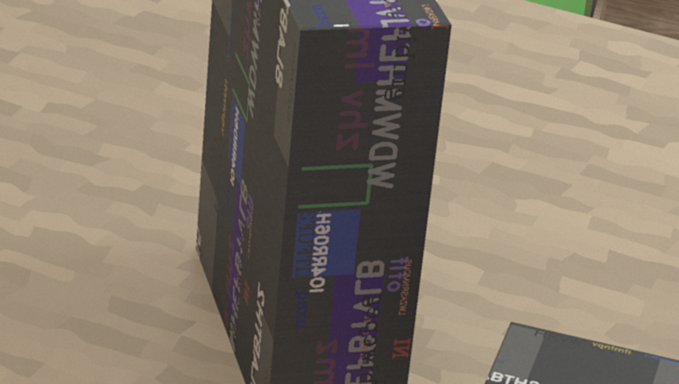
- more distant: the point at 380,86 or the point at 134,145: The point at 134,145
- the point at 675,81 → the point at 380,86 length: 45.0 centimeters
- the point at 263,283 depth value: 102.0 centimeters
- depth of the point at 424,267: 116.6 centimeters
